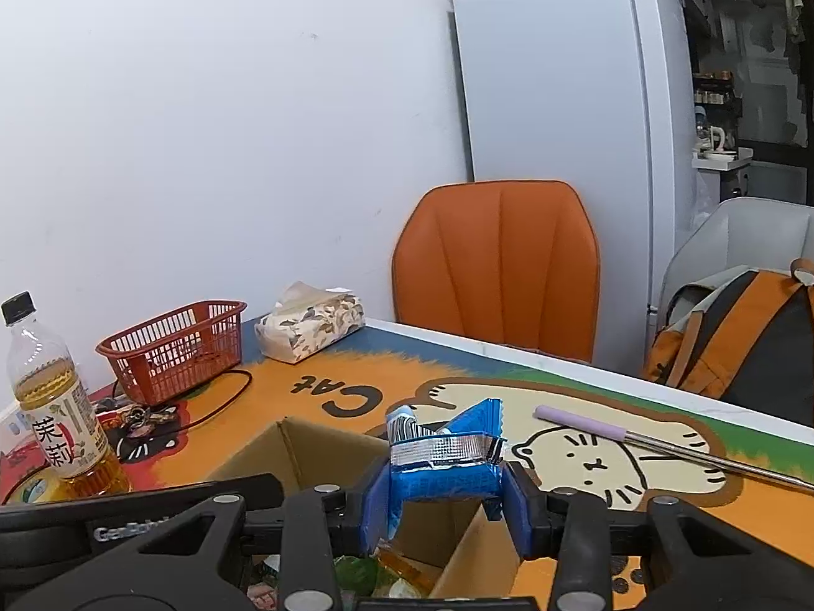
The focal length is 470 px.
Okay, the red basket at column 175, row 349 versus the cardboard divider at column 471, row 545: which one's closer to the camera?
the cardboard divider

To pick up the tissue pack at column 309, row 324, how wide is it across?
approx. 9.6 cm

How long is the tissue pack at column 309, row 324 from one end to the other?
approx. 15.1 cm

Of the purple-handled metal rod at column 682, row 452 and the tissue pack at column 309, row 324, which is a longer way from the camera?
the tissue pack

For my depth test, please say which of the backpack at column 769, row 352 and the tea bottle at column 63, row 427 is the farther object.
the backpack

